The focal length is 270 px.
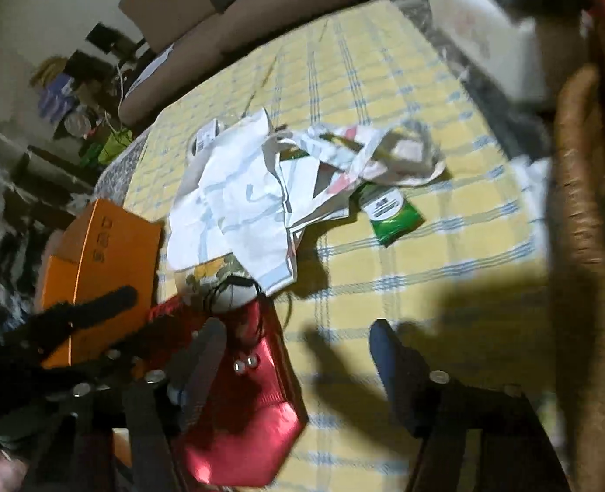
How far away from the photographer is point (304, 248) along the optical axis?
0.209 meters

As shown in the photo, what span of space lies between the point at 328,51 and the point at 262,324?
349mm

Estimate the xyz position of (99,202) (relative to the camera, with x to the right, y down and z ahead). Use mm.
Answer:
(-227, -51, 235)

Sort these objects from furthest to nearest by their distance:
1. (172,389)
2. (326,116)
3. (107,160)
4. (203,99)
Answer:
(107,160) > (203,99) > (326,116) > (172,389)

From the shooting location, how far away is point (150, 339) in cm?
12.8

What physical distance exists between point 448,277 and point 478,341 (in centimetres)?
4.6

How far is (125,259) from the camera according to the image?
255 mm

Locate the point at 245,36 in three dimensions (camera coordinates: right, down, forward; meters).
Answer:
(-0.193, -0.740, 0.719)

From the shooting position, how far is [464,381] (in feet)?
0.409

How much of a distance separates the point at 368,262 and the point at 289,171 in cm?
9.7

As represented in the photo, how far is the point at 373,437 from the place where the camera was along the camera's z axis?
136 millimetres

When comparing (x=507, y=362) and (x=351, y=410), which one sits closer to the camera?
(x=507, y=362)

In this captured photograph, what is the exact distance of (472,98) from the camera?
0.592ft

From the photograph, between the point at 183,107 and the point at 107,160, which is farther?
the point at 107,160

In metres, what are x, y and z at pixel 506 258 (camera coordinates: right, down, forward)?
(0.131, 0.007, 0.136)

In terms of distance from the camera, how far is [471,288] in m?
0.142

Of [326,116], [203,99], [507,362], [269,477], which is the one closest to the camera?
[507,362]

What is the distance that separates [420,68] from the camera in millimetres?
220

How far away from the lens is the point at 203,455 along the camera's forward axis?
0.169 m

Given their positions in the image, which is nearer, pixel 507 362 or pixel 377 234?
pixel 507 362

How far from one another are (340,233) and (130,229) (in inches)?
9.51

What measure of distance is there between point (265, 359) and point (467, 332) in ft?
0.446

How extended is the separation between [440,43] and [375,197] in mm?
224
